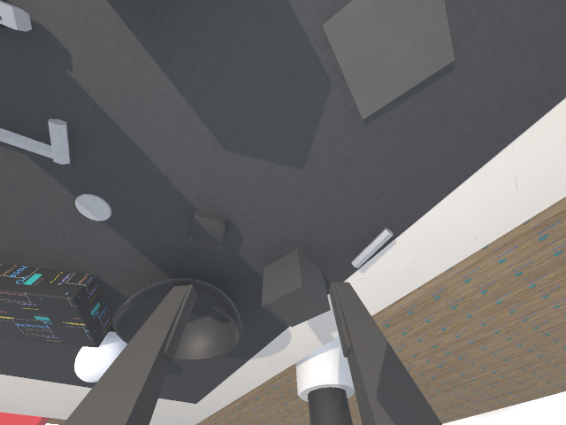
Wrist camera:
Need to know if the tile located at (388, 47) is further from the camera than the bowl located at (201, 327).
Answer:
No
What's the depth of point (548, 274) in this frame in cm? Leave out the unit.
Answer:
123.4
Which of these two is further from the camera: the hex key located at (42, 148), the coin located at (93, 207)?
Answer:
coin
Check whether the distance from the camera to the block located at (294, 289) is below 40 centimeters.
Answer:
Yes
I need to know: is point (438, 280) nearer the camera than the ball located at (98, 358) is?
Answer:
No
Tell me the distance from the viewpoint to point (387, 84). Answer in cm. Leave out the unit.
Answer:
11.2
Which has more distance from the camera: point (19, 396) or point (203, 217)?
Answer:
point (19, 396)
